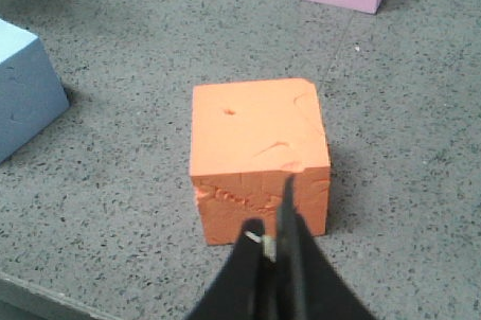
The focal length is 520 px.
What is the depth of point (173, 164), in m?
0.310
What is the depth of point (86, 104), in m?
0.347
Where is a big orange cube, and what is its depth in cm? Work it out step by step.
Pixel: (257, 134)
Opposite edges: (190, 166), (327, 155)
Apparent size = sqrt((327 - 190)**2 + (166 - 155)**2) = 137 px
Actual size ~ 6.2 cm
Distance from the camera = focal length * actual size / apparent size = 520 * 6.2 / 137 = 23.5 cm
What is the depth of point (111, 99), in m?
0.351
